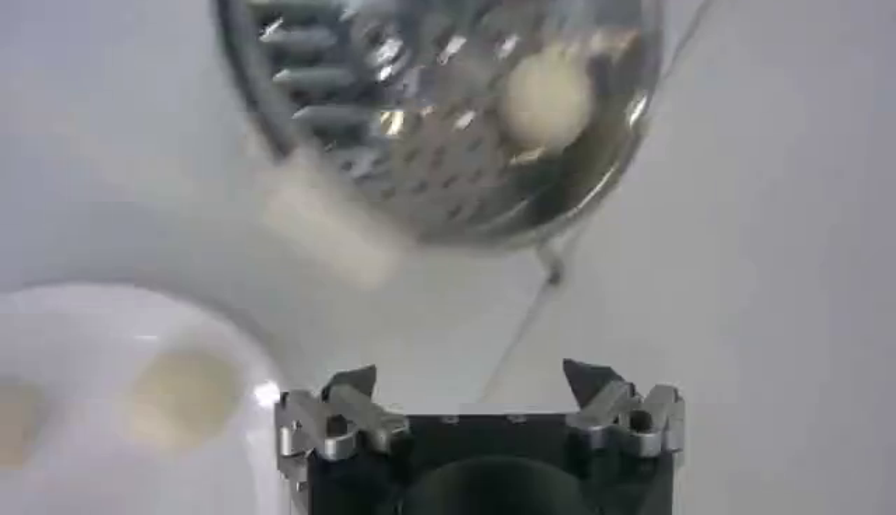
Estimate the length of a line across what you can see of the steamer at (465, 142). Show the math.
True size ~ 26.2 cm
Edges: (268, 142), (640, 142)
Size in pixels = 640 - 268 = 372 px
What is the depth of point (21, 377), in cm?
33.9
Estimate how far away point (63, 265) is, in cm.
34.7
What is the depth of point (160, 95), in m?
0.372
